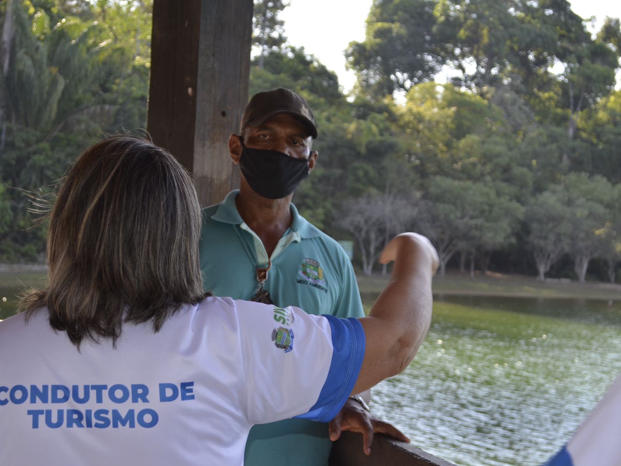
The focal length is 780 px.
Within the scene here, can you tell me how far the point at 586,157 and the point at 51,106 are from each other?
2631 centimetres

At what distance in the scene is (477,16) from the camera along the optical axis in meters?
46.4

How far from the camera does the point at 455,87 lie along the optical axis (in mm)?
45384

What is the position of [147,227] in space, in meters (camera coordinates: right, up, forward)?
(-0.19, 0.01, 0.94)

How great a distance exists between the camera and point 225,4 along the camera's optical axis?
1896mm

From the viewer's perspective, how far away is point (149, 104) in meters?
1.99

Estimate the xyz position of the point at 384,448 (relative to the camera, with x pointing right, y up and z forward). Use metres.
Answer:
(0.13, -0.38, 1.36)

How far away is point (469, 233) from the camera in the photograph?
33848 millimetres

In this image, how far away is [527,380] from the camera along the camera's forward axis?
16.0m

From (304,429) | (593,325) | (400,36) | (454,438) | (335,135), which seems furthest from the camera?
(400,36)

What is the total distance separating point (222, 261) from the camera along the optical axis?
165 centimetres

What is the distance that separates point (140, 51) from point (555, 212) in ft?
62.5

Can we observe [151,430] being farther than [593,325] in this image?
No

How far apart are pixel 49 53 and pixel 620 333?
20.7 metres

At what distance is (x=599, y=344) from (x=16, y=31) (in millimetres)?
20728

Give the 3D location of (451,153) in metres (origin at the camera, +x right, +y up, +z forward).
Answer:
(6.54, 3.69, 36.48)

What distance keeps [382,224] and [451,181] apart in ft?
13.3

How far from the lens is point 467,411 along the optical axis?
534 inches

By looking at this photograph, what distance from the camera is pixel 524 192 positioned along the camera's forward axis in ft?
119

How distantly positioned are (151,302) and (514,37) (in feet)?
157

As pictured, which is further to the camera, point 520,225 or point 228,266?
point 520,225

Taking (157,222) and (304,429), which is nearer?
(157,222)

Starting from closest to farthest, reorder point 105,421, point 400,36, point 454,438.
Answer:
1. point 105,421
2. point 454,438
3. point 400,36
